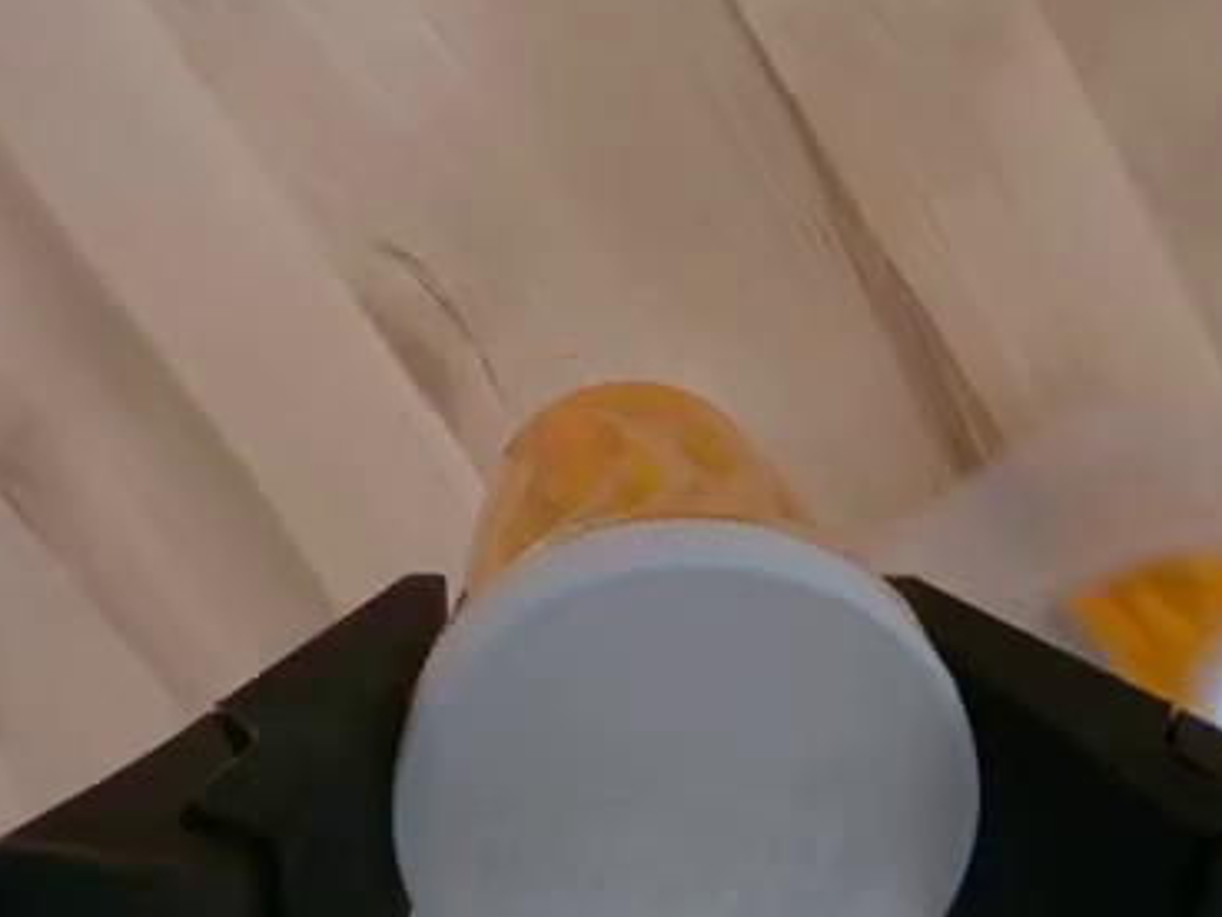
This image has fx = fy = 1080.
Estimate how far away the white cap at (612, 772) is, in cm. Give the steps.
Real span ≈ 4.1 cm
Edges: (400, 772), (974, 772)
Span in the image = 974 − 400 = 574 px
Distance = focal length × real span ÷ span in the image = 1080 × 4.1 ÷ 574 = 7.7 cm
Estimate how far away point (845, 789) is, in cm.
7.7
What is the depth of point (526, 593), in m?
0.076
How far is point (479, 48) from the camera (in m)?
0.201
